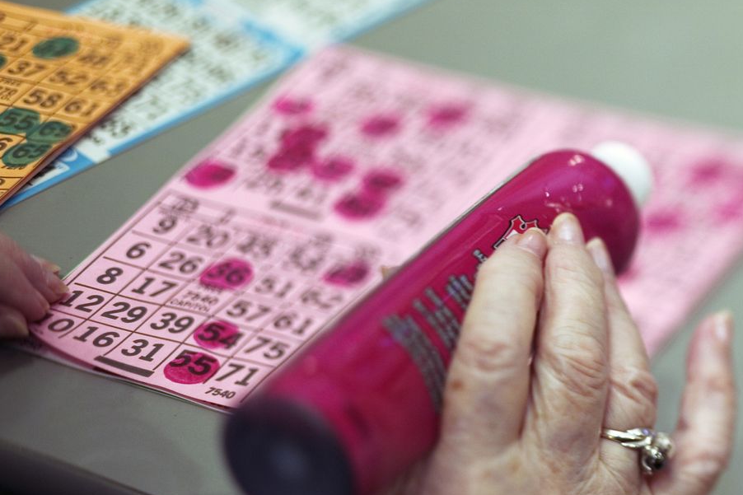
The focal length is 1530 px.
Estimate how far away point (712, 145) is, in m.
0.577
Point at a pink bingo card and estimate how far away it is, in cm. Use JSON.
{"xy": [376, 211], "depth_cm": 50.8}
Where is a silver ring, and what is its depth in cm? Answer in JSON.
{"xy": [644, 445], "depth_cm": 42.7}
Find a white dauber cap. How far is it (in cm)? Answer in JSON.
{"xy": [627, 167], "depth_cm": 46.0}
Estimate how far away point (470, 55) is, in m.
0.585
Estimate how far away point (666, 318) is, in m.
0.514
